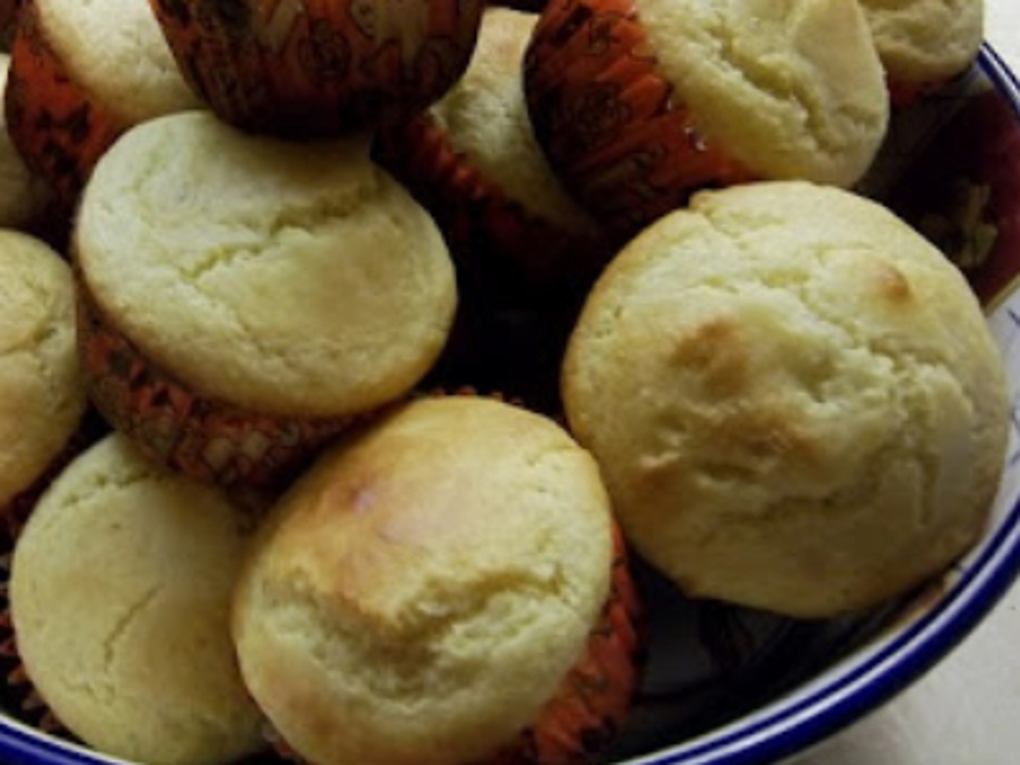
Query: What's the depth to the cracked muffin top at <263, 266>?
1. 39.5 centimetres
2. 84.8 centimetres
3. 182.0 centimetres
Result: 1.
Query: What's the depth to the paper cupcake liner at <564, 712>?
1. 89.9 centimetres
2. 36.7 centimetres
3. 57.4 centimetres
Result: 2.
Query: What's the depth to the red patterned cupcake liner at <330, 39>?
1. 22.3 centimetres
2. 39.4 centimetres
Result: 2.
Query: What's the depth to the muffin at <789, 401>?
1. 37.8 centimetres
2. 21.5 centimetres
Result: 1.
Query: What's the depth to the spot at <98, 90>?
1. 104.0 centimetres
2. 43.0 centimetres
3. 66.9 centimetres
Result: 2.
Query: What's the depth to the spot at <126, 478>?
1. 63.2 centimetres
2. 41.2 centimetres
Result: 2.
